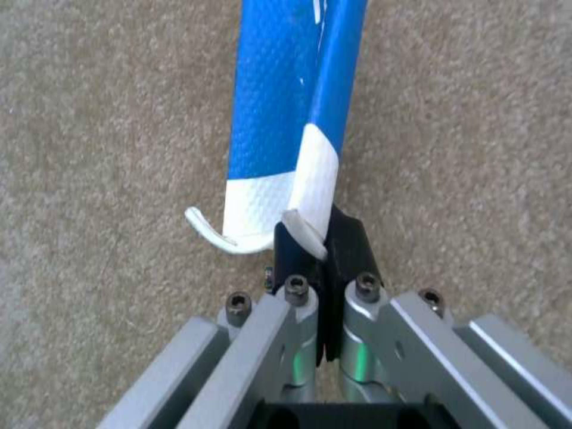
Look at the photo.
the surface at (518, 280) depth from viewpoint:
5.6 inches
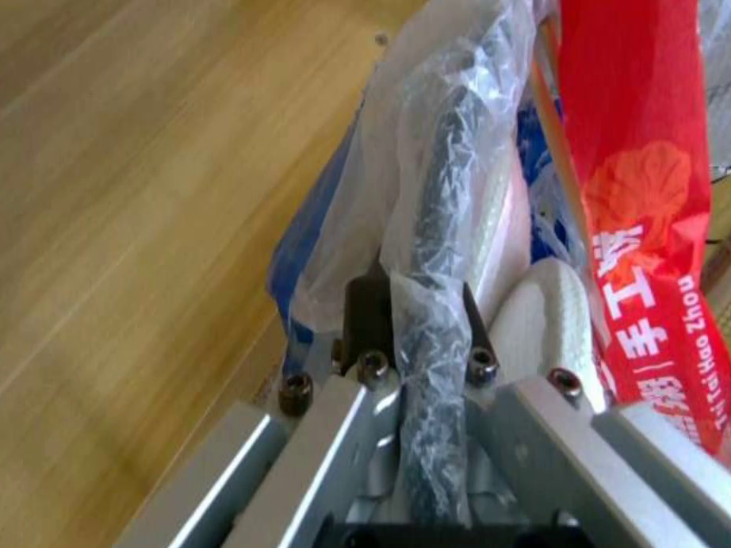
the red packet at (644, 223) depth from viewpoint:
5.3 inches
